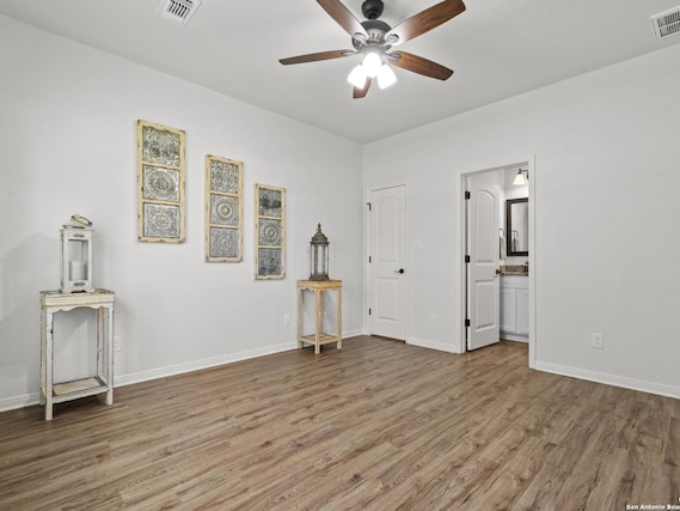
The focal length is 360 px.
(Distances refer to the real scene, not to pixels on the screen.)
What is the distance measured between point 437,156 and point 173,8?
3042 mm

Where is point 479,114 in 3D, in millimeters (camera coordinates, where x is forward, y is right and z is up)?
(3963, 1560, 1570)

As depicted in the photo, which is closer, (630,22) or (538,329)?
(630,22)

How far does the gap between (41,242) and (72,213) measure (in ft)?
0.97

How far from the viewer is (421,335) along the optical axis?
4493mm

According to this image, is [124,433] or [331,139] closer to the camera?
[124,433]

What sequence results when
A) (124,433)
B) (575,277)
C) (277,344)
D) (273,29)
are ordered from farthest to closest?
(277,344), (575,277), (273,29), (124,433)

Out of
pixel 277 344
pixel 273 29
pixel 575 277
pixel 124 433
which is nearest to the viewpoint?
pixel 124 433

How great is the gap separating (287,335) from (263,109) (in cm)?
260

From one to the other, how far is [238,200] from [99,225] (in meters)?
1.28

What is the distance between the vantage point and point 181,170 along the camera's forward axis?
11.1 ft

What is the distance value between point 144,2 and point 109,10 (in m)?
0.29

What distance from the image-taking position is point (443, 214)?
430 centimetres

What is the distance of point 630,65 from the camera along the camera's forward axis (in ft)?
9.75

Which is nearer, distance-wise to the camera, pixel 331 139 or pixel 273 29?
pixel 273 29

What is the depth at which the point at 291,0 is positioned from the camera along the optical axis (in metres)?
2.33

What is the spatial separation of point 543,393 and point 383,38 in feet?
9.59

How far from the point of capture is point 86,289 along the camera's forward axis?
8.72ft

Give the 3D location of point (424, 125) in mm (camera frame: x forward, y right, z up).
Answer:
(4488, 1070, 1638)

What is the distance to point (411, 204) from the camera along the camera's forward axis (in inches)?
182

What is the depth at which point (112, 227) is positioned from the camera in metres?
3.03

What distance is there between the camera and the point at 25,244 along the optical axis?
104 inches

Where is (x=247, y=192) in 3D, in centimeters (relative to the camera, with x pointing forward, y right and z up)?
(393, -100, 69)
